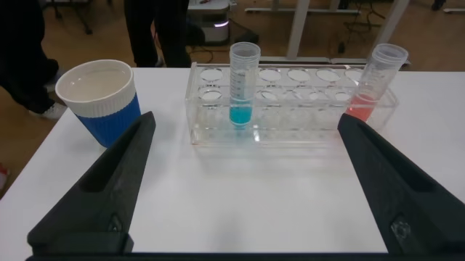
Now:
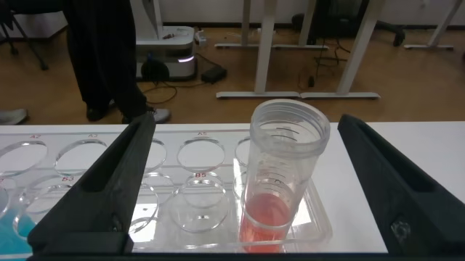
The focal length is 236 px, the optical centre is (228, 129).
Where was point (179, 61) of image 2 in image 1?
[215, 26]
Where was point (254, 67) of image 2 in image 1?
[285, 33]
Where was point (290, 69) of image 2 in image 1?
[320, 34]
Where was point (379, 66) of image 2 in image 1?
[413, 32]
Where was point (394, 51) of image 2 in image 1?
[431, 15]
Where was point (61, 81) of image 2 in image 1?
[106, 44]
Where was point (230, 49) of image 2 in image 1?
[260, 14]
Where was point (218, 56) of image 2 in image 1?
[249, 20]
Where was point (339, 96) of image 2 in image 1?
hidden
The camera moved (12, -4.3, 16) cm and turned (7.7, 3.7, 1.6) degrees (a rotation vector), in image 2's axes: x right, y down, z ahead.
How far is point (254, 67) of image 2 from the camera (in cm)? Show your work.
Match in image 1: (285, 33)
Lens distortion: small
With the camera's turn undone = (285, 33) rotated by (-7.7, -3.7, -1.6) degrees = (265, 68)
Shift in x = 265 − 254 = 11 px
Pixels from centre = 265 − 228 = 37 px
Depth = (focal length × move right − pixels from centre × move ahead) ÷ shift = (236 × 12 − 37 × 16) ÷ 11 = (2832 − 592) ÷ 11 = 2240 ÷ 11 = 203.6 cm
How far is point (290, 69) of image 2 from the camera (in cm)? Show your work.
Match in image 1: (320, 34)
Lens distortion: small
With the camera's turn undone = (320, 34) rotated by (-7.7, -3.7, -1.6) degrees = (297, 69)
Shift in x = 297 − 290 = 7 px, too small to triangulate
Depth by eye ≈ 204.2 cm
